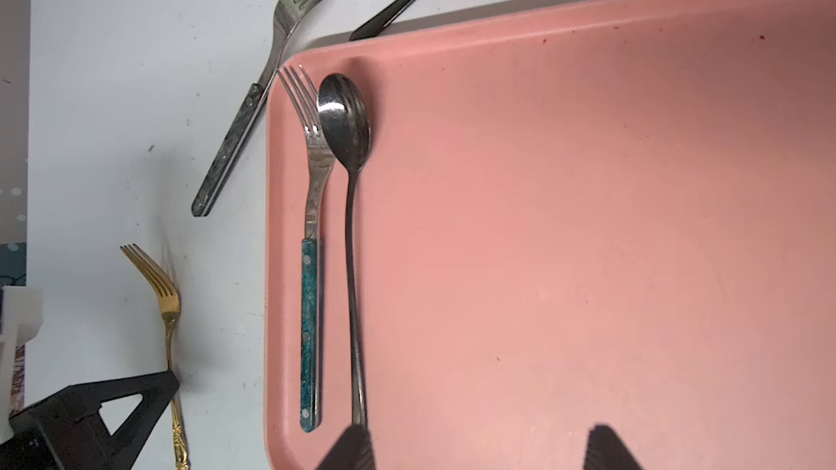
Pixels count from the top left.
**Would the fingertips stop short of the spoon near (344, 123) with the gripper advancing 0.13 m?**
yes

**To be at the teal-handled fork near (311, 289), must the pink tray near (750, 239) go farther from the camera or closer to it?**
farther

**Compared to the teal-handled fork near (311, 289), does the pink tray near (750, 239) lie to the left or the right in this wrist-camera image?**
right

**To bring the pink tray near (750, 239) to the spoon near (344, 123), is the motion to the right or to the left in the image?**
left

